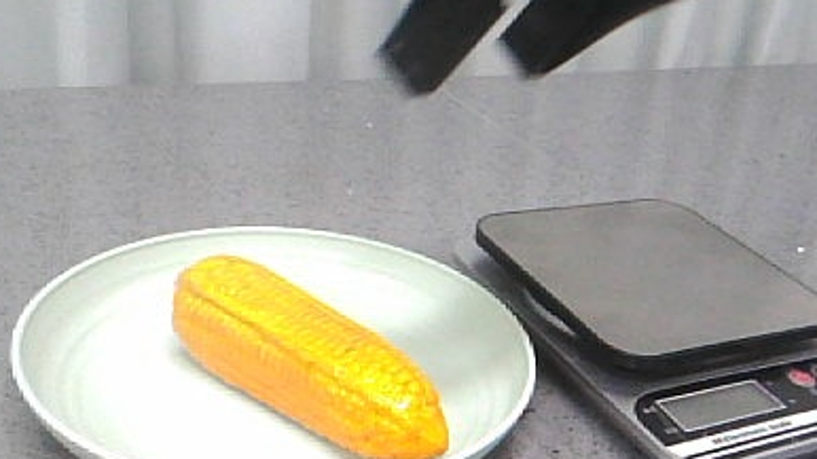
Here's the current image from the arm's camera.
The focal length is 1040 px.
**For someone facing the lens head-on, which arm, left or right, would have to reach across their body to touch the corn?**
Left.

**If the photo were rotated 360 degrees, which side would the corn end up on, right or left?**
Left.

